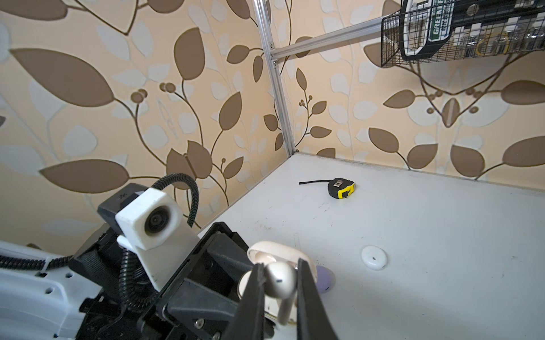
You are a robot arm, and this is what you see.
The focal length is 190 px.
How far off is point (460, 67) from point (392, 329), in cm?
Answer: 56.5 centimetres
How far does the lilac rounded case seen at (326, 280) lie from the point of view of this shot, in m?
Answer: 0.398 metres
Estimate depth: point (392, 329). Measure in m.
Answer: 0.311 metres
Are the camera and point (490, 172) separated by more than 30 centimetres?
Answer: yep
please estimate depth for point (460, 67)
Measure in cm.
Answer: 46.7 centimetres
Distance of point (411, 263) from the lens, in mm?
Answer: 387 millimetres
